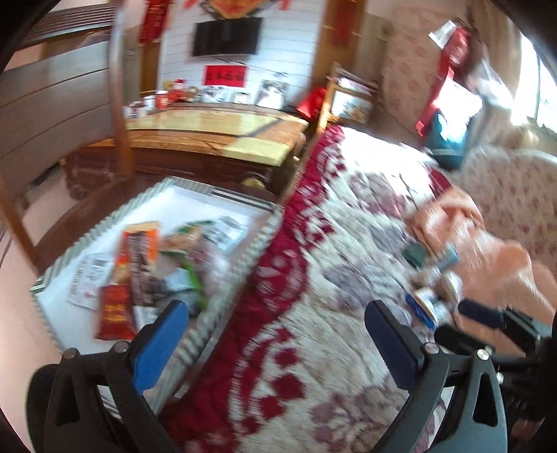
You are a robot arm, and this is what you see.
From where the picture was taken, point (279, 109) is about 66.2 inches away.
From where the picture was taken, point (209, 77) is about 64.1 inches away.
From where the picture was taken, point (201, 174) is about 26.2 inches away.
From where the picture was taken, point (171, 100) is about 67.2 inches away.
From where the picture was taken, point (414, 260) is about 13.7 inches away.
